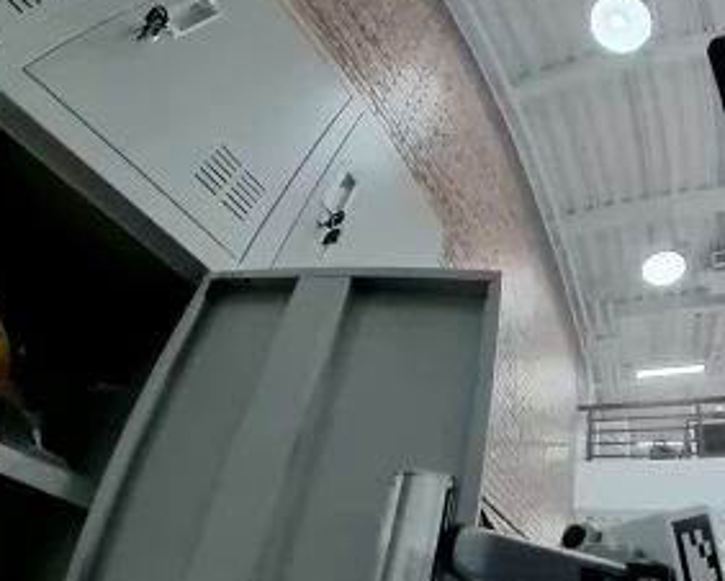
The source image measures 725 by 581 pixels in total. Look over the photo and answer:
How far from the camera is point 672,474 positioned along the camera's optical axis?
3.037m

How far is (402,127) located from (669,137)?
3.661 metres

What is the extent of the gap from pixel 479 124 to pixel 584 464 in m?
3.571

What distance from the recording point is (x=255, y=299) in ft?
1.106

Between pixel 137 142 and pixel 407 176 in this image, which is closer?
pixel 137 142

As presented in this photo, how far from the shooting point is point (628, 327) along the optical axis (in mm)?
4970

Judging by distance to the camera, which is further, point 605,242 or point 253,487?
point 605,242

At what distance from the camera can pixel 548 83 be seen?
3.865 m

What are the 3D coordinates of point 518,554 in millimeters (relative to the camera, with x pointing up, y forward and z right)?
(-121, 146, 76)

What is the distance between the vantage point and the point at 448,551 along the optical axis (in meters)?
0.146

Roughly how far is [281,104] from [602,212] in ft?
16.207

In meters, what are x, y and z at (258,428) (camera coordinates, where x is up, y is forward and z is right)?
(-0.088, 0.241, -0.070)

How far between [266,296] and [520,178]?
4.209 metres

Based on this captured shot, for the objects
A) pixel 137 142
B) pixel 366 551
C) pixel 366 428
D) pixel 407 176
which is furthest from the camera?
pixel 407 176

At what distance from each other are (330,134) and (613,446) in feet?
16.077

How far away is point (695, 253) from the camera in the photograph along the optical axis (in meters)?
4.134

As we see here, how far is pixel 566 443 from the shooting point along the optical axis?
3.547m

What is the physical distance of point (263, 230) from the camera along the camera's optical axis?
1.425 feet

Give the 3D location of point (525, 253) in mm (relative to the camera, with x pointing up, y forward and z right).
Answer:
(380, 3384, 1417)

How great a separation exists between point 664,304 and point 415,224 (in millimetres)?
5549

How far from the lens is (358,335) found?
0.279m

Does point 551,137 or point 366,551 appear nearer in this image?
point 366,551

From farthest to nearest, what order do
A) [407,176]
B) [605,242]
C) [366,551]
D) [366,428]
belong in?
[605,242], [407,176], [366,428], [366,551]
